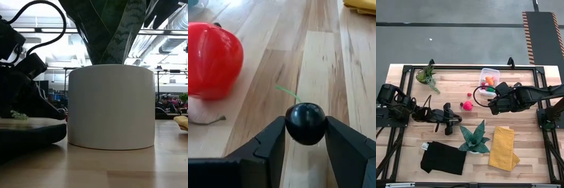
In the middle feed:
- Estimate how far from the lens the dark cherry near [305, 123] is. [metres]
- Roughly 0.094 metres from the viewpoint.
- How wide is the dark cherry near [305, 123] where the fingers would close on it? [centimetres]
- Close to 2.3 centimetres.
